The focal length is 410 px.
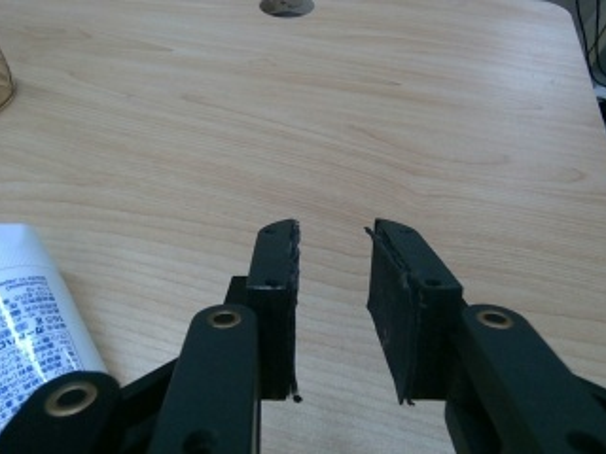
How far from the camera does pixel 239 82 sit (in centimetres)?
29.0

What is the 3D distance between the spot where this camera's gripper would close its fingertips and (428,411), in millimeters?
87

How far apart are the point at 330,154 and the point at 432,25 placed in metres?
0.188

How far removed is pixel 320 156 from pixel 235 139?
0.176 feet

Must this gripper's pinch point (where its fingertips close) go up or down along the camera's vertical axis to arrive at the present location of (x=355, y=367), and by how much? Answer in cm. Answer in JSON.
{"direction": "down", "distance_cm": 4.9}

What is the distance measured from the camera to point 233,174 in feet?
0.764

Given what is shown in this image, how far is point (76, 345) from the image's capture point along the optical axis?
0.474ft

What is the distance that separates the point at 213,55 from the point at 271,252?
0.267m

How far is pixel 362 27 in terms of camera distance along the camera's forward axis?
342 millimetres

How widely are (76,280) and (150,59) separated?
19.2 cm

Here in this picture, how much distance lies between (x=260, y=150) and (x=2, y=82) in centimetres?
17.7

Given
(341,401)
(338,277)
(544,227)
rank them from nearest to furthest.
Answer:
(341,401), (338,277), (544,227)

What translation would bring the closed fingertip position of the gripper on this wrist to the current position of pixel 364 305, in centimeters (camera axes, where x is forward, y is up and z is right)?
(7.2, -2.7, 2.0)

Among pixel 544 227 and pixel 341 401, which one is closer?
pixel 341 401

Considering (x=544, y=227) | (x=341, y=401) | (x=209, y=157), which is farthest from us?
(x=209, y=157)

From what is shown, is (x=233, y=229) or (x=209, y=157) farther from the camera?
(x=209, y=157)

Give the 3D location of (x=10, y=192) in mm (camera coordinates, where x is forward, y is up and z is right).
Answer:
(221, 19, -160)

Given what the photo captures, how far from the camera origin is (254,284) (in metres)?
0.077

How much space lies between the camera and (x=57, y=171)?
0.231 m

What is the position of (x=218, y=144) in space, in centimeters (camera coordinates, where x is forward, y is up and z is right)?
(24.8, 5.0, -5.1)

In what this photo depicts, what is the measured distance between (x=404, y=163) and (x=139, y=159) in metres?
0.155

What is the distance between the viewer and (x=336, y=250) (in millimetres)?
203

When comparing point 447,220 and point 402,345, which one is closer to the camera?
point 402,345

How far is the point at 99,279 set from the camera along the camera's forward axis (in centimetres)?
18.9

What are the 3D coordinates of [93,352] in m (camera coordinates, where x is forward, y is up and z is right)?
(0.151, -0.047, -0.078)

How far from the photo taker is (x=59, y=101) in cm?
27.2

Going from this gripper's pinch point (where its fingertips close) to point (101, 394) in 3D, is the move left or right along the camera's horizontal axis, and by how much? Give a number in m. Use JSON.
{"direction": "left", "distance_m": 0.036}
